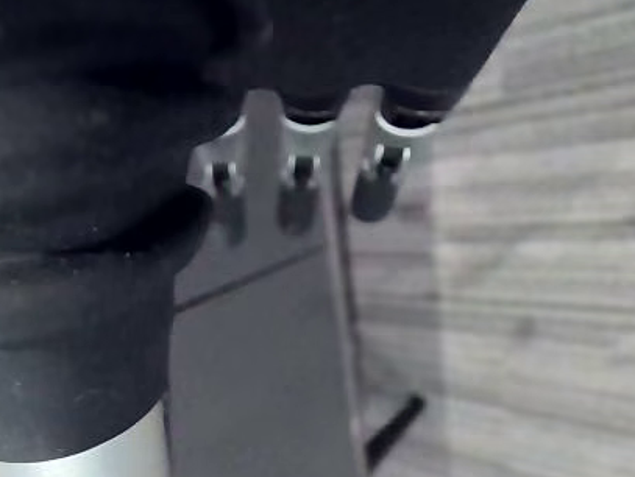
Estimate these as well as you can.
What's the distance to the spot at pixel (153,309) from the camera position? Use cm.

6.2 centimeters.

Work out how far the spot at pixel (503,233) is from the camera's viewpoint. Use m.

0.614 meters.

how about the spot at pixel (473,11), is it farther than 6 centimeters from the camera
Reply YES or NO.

YES.

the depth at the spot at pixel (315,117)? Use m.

0.142 meters.

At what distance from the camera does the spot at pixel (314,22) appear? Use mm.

80 millimeters.

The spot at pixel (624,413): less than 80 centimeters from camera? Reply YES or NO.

YES.

